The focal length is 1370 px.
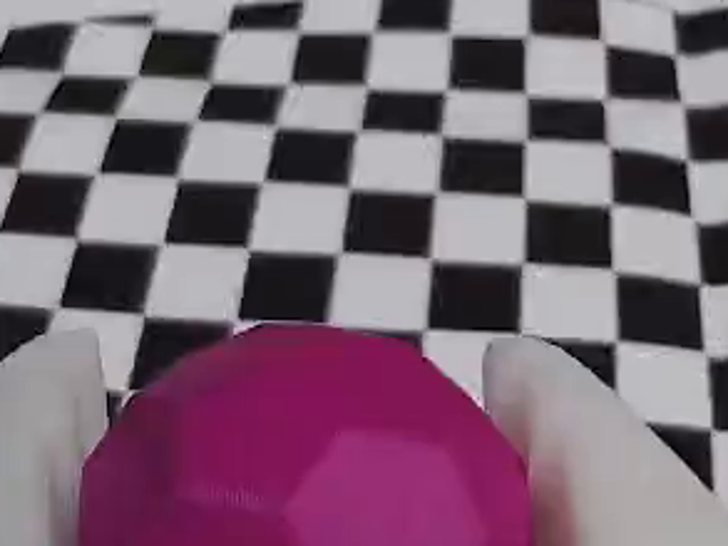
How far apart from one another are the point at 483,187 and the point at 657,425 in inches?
2.99

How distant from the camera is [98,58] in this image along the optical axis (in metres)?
0.353

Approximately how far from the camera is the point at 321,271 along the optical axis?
299 mm

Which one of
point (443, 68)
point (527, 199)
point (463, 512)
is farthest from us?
point (443, 68)

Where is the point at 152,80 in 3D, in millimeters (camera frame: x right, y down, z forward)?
(-54, -49, 347)

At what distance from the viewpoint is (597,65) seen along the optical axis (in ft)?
1.132

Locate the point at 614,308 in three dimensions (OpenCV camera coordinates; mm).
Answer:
(54, 8, 289)

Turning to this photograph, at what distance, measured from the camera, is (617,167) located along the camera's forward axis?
32.0cm

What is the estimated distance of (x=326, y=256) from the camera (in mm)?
302

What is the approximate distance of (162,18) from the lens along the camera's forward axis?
14.35 inches

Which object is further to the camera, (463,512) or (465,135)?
(465,135)

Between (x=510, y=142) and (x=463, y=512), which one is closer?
(x=463, y=512)

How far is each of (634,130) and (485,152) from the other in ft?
0.125

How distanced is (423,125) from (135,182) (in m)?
0.071

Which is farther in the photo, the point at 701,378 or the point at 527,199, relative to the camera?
the point at 527,199

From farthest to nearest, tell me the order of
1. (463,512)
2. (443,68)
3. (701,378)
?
(443,68) → (701,378) → (463,512)

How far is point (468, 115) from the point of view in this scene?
333 mm

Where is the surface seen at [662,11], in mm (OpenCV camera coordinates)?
(82, -71, 361)

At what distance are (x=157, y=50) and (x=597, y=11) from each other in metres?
0.119

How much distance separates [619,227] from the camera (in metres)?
0.306

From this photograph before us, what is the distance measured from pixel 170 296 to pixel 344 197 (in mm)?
48

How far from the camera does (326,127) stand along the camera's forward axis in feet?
1.088

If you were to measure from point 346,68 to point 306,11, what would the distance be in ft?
0.092
